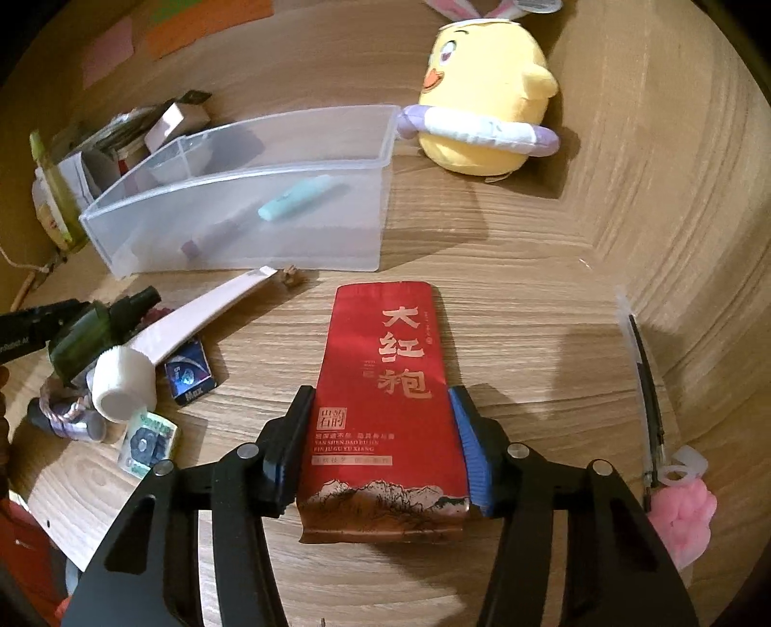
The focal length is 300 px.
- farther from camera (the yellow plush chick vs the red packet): The yellow plush chick
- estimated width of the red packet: 0.049 m
